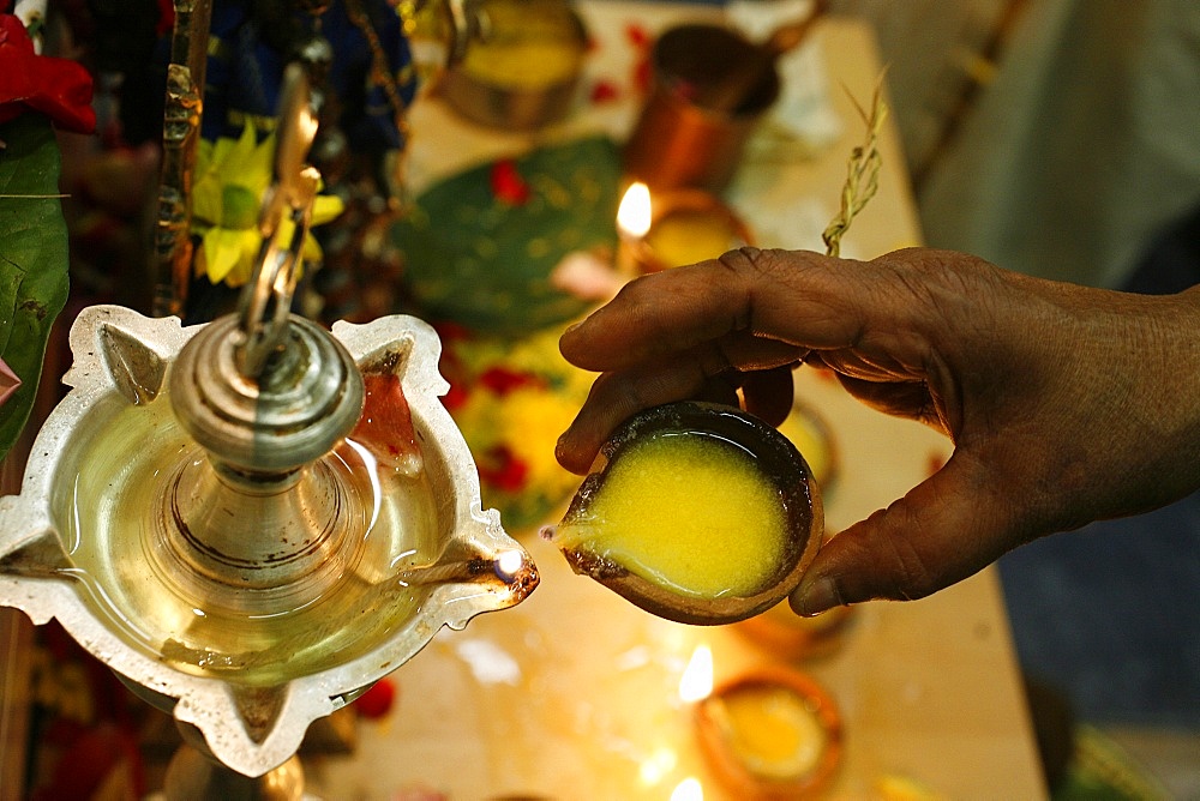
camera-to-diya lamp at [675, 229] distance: 644 mm.
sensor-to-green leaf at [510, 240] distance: 656 mm.
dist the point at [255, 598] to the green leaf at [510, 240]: 331 mm.
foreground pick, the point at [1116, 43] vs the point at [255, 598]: The point at [255, 598].
